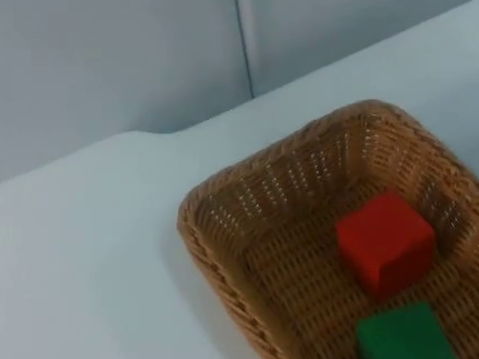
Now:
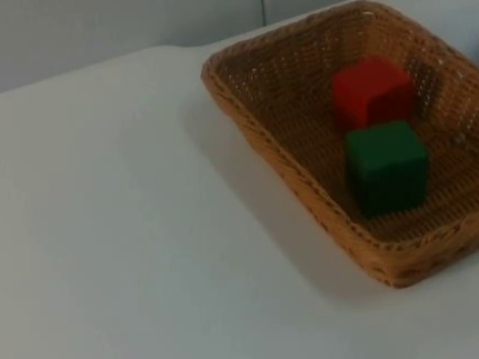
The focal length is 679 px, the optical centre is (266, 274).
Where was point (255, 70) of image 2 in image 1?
[242, 199]
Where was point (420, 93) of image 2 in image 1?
[442, 225]
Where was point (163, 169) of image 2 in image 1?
[141, 326]
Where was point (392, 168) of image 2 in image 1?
out of view
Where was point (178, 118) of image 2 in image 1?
[155, 246]
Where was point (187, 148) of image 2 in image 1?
[167, 293]
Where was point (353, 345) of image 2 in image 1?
out of view
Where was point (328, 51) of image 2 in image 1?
[329, 162]
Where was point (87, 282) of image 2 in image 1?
out of view
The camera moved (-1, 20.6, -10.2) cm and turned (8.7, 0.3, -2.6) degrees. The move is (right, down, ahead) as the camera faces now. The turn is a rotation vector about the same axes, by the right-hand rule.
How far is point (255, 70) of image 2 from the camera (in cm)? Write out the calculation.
Match in image 1: (242, 199)
Lens distortion: small
With the camera's turn undone = (242, 199) rotated by (-8.7, -0.3, 2.6) degrees = (240, 301)
Parallax in y = 301 - 70 = 231 px
Pixels from centre = 301 - 274 = 27 px
Depth = (focal length * move down - pixels from centre * move ahead) / parallax = (679 * 20.6 - 27 * (-10.2)) / 231 = (13987.4 - (-275.4)) / 231 = 14262.8 / 231 = 61.7 cm
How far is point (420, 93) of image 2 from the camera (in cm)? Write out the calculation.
Match in image 1: (442, 225)
Lens distortion: small
With the camera's turn undone = (442, 225) rotated by (-8.7, -0.3, 2.6) degrees = (438, 336)
Parallax in y = 336 - 93 = 243 px
Pixels from centre = 336 - 274 = 62 px
Depth = (focal length * move down - pixels from centre * move ahead) / parallax = (679 * 20.6 - 62 * (-10.2)) / 243 = (13987.4 - (-632.4)) / 243 = 14619.8 / 243 = 60.2 cm
